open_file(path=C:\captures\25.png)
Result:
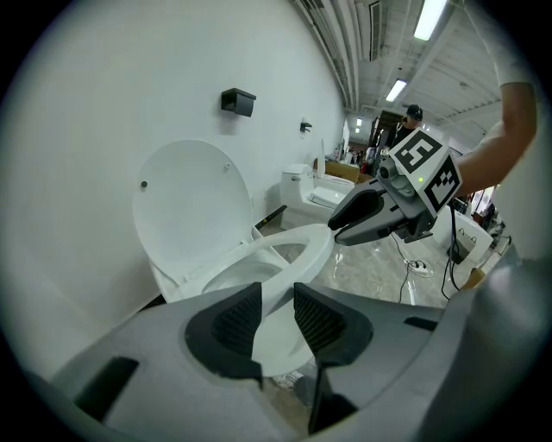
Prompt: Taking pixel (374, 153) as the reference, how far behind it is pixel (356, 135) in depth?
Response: 2.2 ft

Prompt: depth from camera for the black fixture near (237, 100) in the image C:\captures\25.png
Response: 1.7 ft

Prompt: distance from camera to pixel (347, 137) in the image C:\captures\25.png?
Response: 16.2 ft

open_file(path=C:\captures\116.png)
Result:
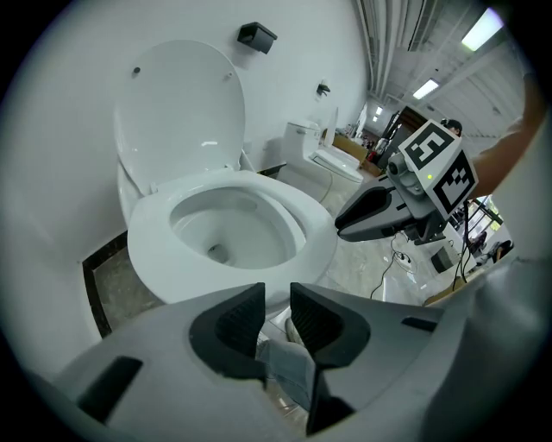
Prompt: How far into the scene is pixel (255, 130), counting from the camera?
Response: 2.9 ft

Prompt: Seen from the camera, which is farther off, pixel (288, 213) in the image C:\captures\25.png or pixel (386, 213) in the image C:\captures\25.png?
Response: Pixel (288, 213) in the image C:\captures\25.png

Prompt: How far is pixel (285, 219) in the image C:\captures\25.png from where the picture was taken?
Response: 4.6 ft

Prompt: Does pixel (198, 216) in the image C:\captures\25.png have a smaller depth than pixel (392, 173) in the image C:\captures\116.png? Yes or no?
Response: No

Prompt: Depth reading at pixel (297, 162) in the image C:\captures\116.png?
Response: 3.4 ft

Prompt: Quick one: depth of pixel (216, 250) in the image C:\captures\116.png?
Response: 1.7 ft

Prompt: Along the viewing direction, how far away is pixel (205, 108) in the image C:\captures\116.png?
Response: 0.9 ft

